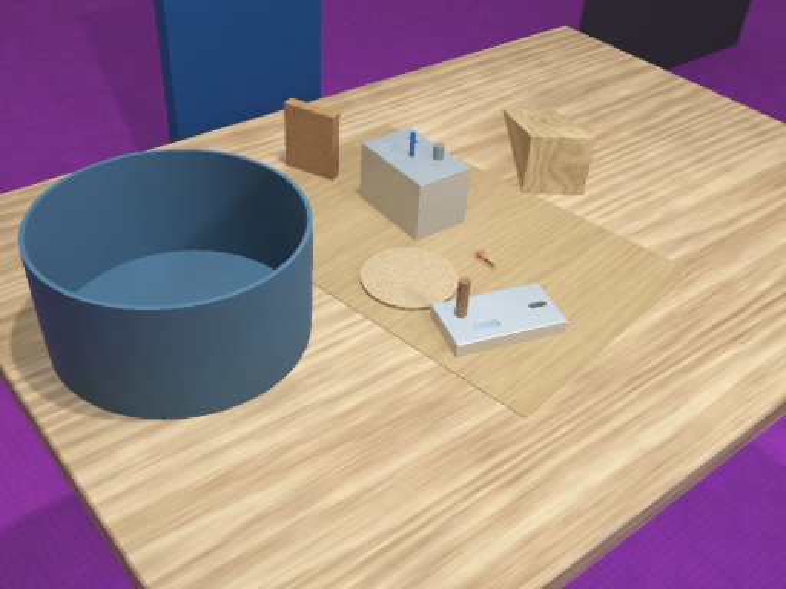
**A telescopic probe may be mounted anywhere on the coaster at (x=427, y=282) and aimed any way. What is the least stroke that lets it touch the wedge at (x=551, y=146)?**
0.160 m.

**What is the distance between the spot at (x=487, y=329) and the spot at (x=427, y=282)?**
0.083 m.

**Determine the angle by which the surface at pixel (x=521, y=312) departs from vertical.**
89 degrees.

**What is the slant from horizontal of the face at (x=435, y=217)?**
90 degrees.

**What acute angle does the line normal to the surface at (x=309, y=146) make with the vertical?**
90 degrees.

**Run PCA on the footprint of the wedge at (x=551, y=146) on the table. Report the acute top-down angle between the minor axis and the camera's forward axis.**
89 degrees.

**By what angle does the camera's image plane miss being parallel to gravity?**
38 degrees.

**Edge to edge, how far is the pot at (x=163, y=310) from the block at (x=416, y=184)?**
0.137 m.

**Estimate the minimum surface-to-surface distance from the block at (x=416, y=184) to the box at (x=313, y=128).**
0.043 m.

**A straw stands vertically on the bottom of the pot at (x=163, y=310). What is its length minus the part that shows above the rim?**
0.108 m.

